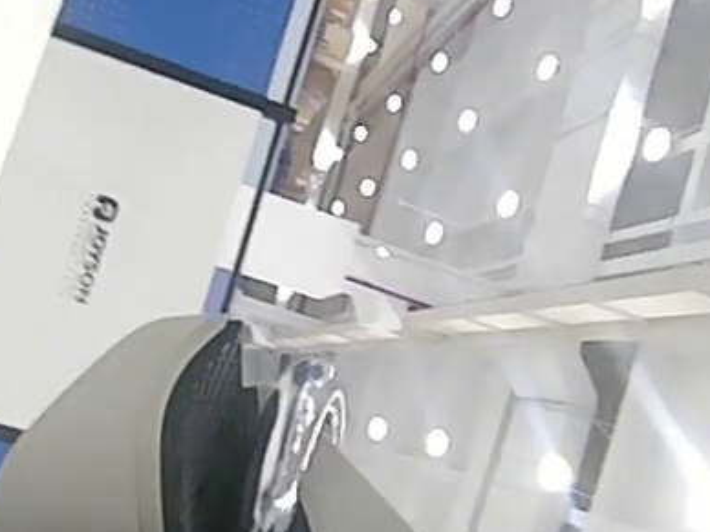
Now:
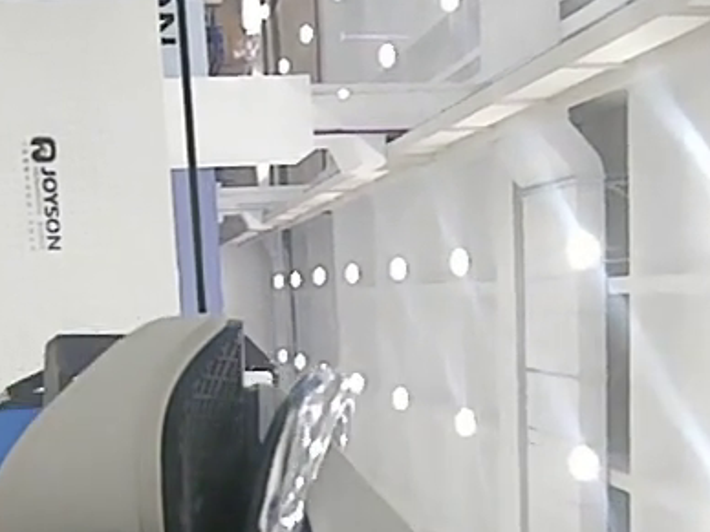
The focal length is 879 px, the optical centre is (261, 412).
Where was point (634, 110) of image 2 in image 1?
[637, 365]
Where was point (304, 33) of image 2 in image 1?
[366, 186]
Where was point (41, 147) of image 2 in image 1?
[104, 206]
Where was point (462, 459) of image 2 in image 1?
out of view
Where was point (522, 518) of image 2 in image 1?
out of view
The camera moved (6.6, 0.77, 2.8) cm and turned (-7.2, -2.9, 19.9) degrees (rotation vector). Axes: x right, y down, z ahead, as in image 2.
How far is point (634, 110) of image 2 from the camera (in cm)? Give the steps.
Same point in image 1: (637, 365)
Lens distortion: small
Without the rotation = (637, 365) rotated by (7.2, 2.9, -19.9) degrees = (640, 113)
Disparity in x = 640 - 634 = 6 px, too small to triangulate
Depth by eye ≈ 472.9 cm
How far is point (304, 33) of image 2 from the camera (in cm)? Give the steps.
Same point in image 1: (366, 186)
Lens distortion: small
Without the rotation = (366, 186) rotated by (7.2, 2.9, -19.9) degrees = (309, 33)
Disparity in x = 309 - 304 = 5 px, too small to triangulate
Depth by eye ≈ 634.4 cm
